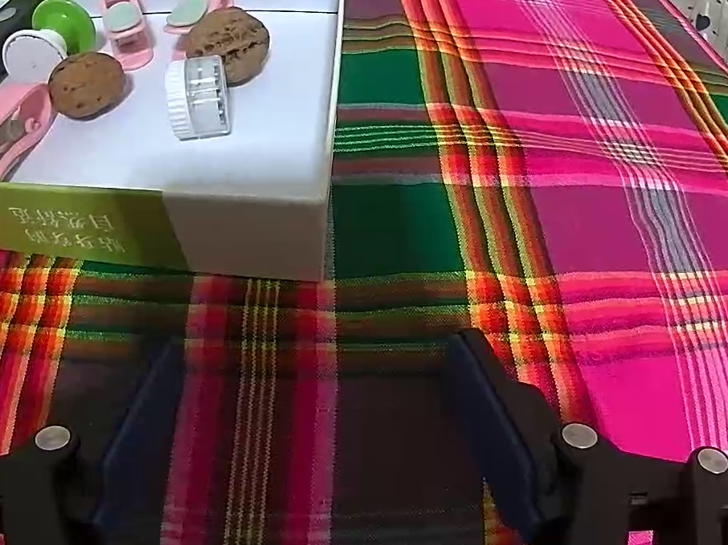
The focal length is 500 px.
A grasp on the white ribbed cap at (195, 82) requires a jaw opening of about 2 centimetres.
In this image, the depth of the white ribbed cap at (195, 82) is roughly 15 centimetres.
